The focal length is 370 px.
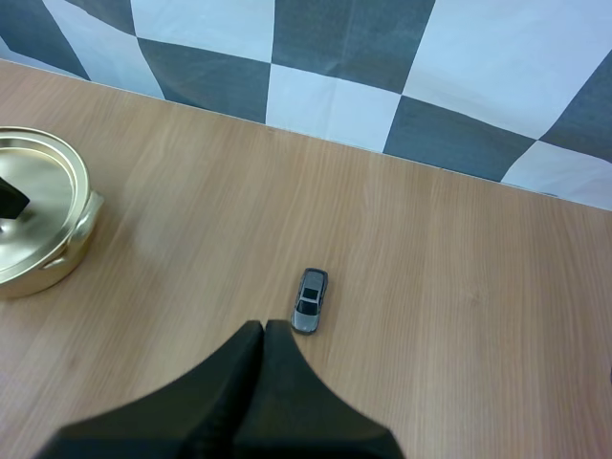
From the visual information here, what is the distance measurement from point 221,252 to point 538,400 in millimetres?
348

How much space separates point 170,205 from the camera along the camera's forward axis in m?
0.41

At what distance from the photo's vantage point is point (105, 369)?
33.2 centimetres

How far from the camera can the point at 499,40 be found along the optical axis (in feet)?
1.11

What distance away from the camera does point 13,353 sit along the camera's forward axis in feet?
1.09

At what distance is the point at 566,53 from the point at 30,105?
0.59 meters

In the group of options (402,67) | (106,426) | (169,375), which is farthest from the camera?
(402,67)

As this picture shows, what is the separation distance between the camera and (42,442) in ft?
0.99

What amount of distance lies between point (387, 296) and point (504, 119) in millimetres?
231

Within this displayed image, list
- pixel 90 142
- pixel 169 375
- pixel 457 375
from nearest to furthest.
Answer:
pixel 169 375 → pixel 457 375 → pixel 90 142

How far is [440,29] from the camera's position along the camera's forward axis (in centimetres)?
34.9

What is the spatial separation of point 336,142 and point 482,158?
0.589 feet

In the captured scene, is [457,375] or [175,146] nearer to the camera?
[457,375]

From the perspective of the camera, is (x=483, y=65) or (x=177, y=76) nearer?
(x=483, y=65)

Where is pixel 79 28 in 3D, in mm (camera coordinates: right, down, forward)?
(-289, -260, 464)

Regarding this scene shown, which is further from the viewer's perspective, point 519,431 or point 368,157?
point 368,157

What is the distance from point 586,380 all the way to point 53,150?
571 millimetres

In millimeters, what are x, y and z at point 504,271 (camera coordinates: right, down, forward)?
(220, 43, 414)

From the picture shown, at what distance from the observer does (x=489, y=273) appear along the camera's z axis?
0.41 metres

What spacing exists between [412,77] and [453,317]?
0.26m

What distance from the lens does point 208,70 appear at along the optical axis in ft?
1.46

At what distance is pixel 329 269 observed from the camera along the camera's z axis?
1.293ft

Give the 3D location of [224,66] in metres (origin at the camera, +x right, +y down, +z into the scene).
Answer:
(-0.100, -0.198, 0.437)
